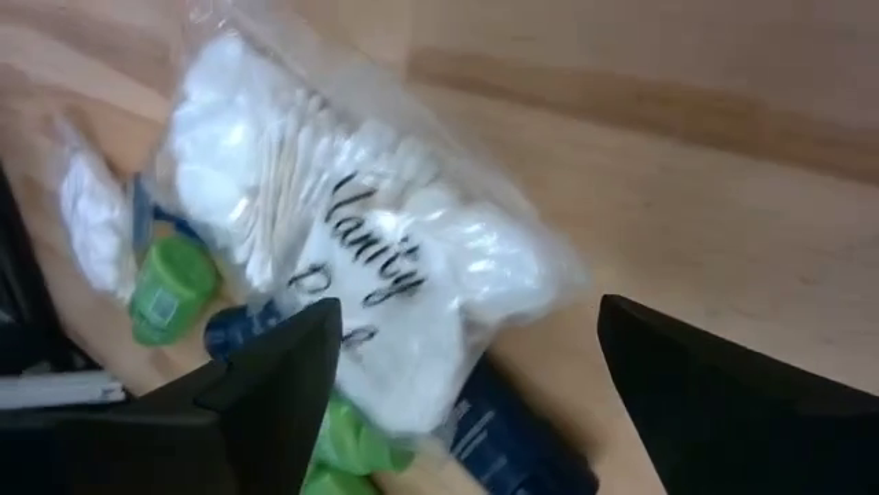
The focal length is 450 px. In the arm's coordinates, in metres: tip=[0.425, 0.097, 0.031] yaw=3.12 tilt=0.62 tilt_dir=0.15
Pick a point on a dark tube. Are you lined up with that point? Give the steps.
Dark tube: at (511, 429)
Going straight down, the gripper lands at: (506, 296)
Error right in the image ≈ 0.004 m
Error up in the image ≈ -0.048 m
Image right, in the arm's axes = (cos(yaw), sin(yaw)) = (cos(3.12), sin(3.12)) = (-1.000, 0.022)
Image up, in the arm's axes = (-sin(yaw), cos(yaw)) = (-0.022, -1.000)
Move = error right × image right + error up × image up = 0.004 × (-1.000, 0.022) + (-0.048) × (-0.022, -1.000) = (-0.003, 0.048) m
New position = tip + move = (0.425, 0.097) + (-0.003, 0.048) = (0.422, 0.145) m
Length of the move = √((-0.003)² + 0.048²) = 0.048 m
Lined up (within 0.02 m)? 0.048 ≥ 0.02, so no
